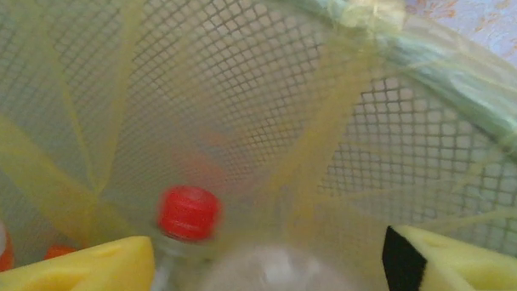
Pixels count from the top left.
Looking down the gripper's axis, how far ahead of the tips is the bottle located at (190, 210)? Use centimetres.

About 6.0 cm.

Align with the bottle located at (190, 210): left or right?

Left.

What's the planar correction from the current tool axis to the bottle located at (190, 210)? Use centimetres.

3.8 cm left, 4.0 cm down.

